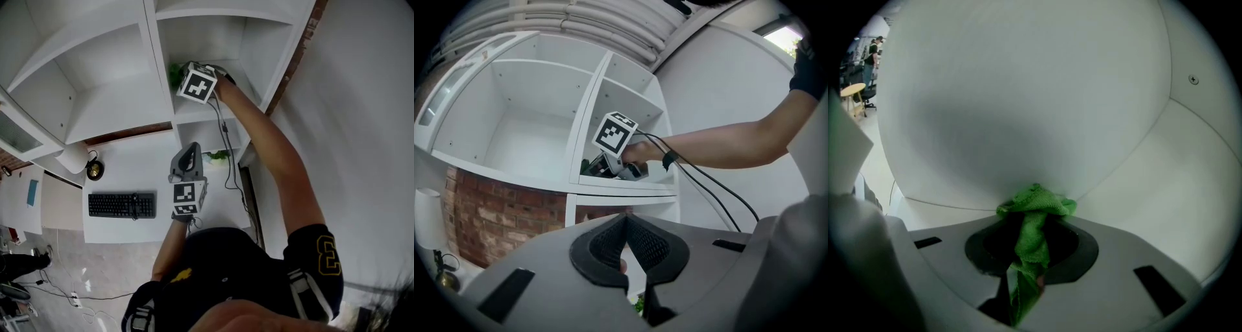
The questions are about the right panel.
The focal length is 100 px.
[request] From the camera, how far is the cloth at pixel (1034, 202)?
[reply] The image puts the cloth at pixel (1034, 202) at a depth of 0.091 metres.
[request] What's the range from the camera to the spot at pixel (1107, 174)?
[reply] The camera is separated from the spot at pixel (1107, 174) by 0.137 metres.
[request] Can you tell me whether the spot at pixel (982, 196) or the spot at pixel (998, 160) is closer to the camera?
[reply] Between the spot at pixel (982, 196) and the spot at pixel (998, 160), the lens is nearest to the spot at pixel (998, 160).
